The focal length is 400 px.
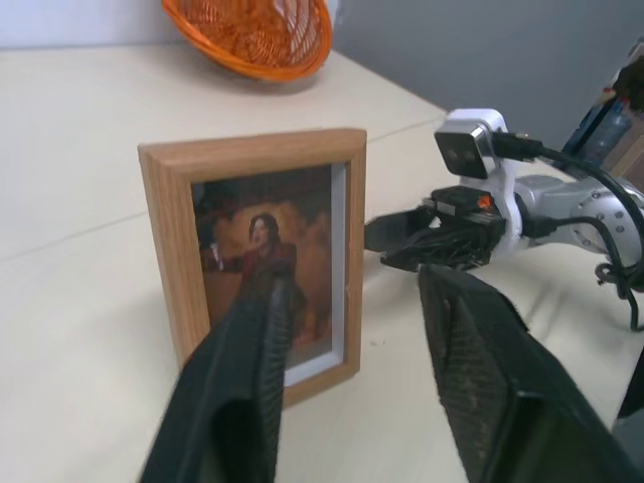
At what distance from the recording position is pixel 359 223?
0.739 ft

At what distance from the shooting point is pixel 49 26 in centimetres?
52.3

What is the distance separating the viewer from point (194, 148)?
0.167m

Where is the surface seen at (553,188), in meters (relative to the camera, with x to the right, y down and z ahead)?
(0.193, -0.047, 0.327)

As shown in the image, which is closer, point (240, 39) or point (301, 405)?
point (301, 405)

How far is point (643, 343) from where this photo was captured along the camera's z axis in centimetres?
36.3

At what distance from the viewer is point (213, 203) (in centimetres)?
17.4

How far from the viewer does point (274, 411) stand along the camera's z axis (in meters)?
0.073

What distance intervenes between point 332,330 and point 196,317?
0.321 ft

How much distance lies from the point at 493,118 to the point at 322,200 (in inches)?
6.14

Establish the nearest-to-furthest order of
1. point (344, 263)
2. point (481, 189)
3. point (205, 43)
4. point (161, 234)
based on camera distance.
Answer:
point (161, 234) < point (344, 263) < point (481, 189) < point (205, 43)

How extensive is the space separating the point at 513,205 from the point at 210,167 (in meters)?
0.244

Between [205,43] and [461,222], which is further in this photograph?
[205,43]

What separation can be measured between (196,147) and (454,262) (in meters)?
0.204

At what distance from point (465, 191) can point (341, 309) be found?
0.473 feet

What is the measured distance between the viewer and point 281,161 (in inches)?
7.23

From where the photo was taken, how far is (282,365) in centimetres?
8.1

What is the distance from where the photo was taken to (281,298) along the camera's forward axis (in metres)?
0.083

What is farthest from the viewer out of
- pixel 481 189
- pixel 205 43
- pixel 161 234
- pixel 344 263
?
pixel 205 43

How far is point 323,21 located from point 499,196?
0.450 meters

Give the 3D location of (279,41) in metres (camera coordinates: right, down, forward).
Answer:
(-0.068, -0.323, 0.625)

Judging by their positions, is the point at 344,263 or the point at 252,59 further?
the point at 252,59

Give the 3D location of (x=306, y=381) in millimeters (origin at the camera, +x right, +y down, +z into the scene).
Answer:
(-10, 85, 247)
